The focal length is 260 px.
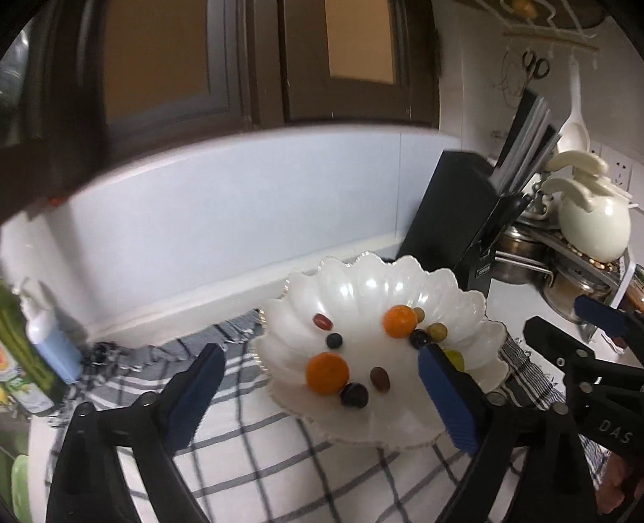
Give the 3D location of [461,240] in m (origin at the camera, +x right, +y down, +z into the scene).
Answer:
(0.188, -0.030, 0.310)

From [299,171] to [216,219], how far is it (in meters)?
0.128

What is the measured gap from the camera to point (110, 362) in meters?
0.252

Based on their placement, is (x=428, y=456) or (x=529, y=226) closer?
(x=428, y=456)

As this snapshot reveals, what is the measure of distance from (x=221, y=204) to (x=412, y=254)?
1.000 feet

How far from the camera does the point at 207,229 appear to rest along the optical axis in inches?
12.28

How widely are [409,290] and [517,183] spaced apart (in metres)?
0.217

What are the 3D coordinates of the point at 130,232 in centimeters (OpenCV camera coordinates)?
(-24.1, -4.0, 25.8)

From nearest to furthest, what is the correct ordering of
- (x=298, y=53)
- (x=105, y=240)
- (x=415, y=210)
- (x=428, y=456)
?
1. (x=428, y=456)
2. (x=105, y=240)
3. (x=298, y=53)
4. (x=415, y=210)

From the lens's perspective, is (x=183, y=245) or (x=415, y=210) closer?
(x=183, y=245)

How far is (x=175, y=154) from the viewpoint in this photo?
25.9cm

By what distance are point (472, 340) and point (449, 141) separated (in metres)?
0.390

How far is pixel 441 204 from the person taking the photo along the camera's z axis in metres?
0.328

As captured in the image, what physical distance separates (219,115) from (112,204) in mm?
235

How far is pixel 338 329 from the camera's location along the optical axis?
33.2cm

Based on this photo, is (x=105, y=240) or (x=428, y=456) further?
(x=105, y=240)

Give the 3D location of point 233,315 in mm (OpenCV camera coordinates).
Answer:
(-132, 79, 361)

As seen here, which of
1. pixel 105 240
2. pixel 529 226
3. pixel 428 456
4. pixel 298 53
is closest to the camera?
pixel 428 456

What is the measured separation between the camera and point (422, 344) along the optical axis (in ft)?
0.932

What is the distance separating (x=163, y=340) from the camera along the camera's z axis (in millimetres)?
316

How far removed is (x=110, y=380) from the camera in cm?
23.7

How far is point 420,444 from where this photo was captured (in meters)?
0.140

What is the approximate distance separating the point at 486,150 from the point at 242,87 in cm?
53.6
